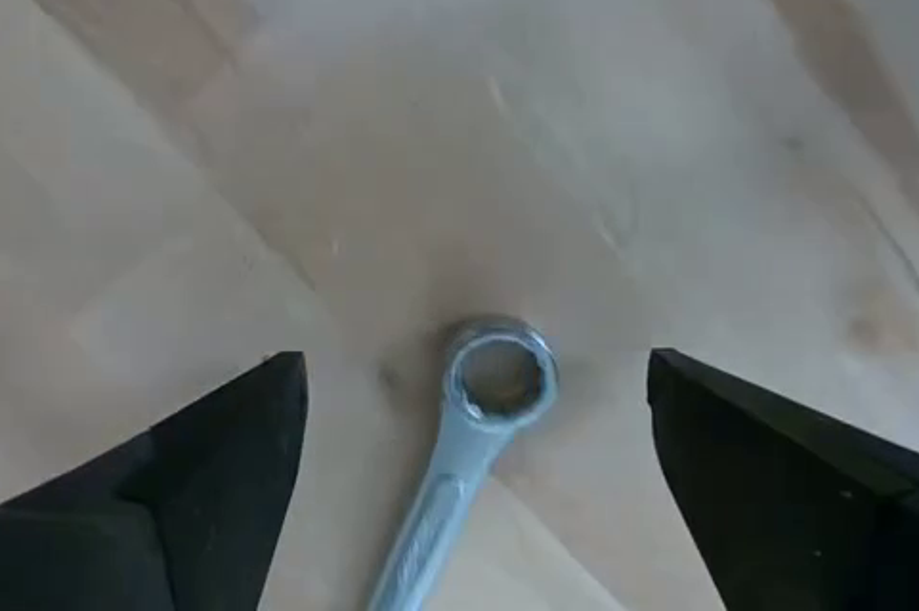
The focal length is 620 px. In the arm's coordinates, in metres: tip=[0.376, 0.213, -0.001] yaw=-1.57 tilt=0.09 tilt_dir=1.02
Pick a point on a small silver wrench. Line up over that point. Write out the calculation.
Small silver wrench: pixel (465, 449)
Where the gripper would land: (477, 353)
Gap right in the image ≈ -0.001 m
Gap up in the image ≈ -0.021 m
Image right, in the arm's axes = (cos(yaw), sin(yaw)) = (cos(-1.57), sin(-1.57)) = (0.001, -1.000)
Image up, in the arm's axes = (-sin(yaw), cos(yaw)) = (1.000, 0.001)
Move = gap right × image right + gap up × image up = -0.001 × (0.001, -1.000) + (-0.021) × (1.000, 0.001) = (-0.021, 0.001) m
New position = tip + move = (0.376, 0.213) + (-0.021, 0.001) = (0.355, 0.214) m
Distance to move = √((-0.021)² + 0.001²) = 0.021 m
Already lined up (within 0.02 m)? 0.021 ≥ 0.02, so no
